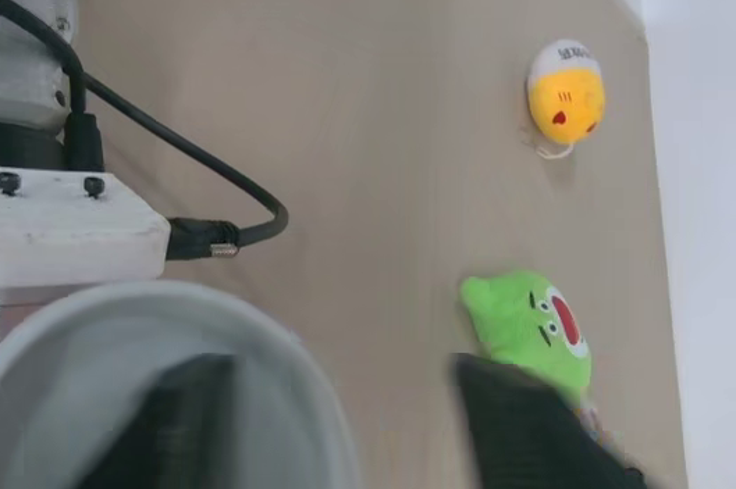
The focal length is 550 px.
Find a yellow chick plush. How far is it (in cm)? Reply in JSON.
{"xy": [566, 96], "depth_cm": 45.9}
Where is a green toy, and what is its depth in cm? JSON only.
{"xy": [523, 320], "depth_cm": 35.7}
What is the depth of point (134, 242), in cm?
13.4
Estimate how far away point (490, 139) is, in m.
0.445
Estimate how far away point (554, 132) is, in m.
0.471
